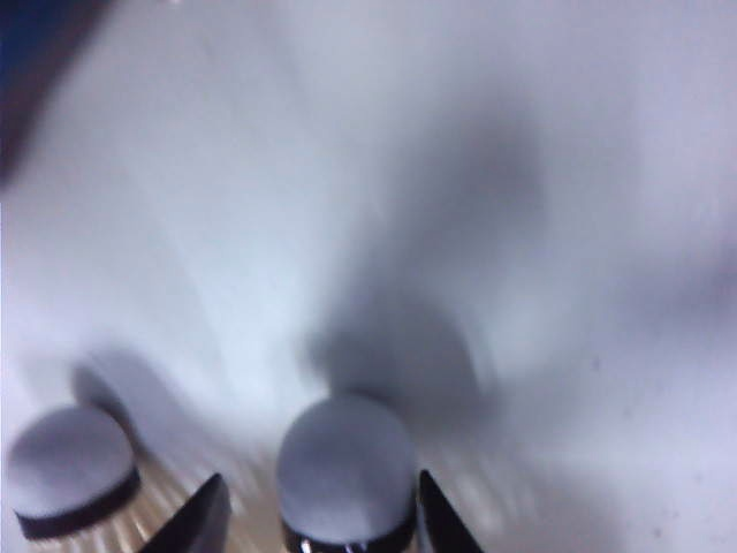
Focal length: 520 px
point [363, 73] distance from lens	0.079 meters
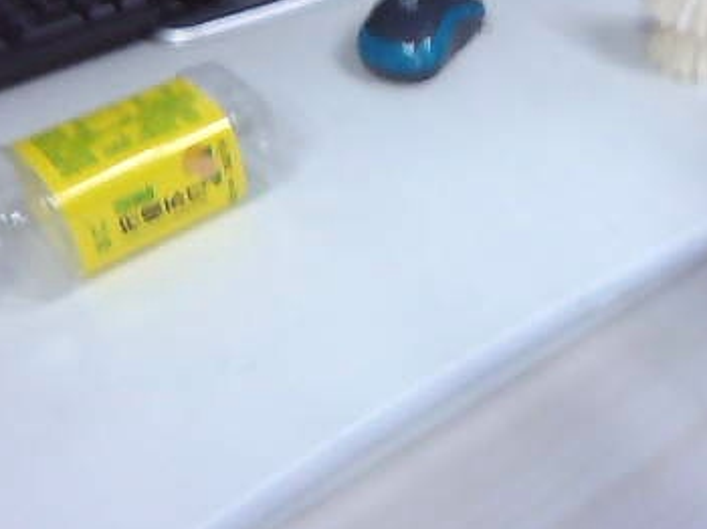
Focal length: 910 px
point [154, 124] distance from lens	0.426 meters
